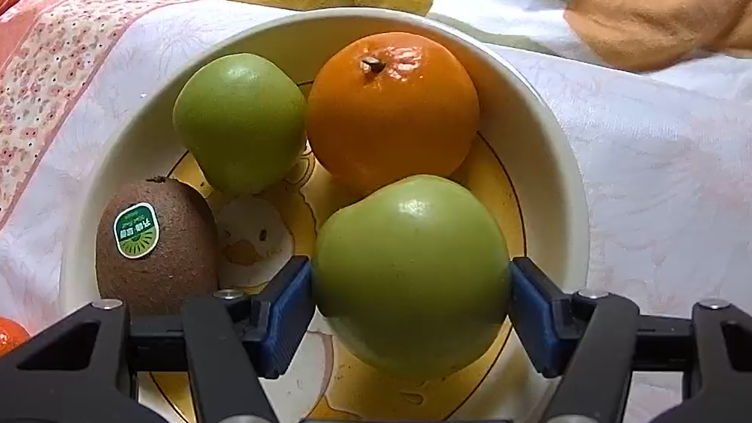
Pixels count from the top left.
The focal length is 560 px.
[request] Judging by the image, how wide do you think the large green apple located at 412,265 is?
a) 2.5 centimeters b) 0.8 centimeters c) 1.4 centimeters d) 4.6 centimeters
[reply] d
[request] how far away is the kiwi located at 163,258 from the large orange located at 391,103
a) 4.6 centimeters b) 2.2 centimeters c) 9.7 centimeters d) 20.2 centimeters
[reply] c
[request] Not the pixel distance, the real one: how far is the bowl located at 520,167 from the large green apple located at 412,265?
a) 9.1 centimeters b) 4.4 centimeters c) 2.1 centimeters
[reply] a
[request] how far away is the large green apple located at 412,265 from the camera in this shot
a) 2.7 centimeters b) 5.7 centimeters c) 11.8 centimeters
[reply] c
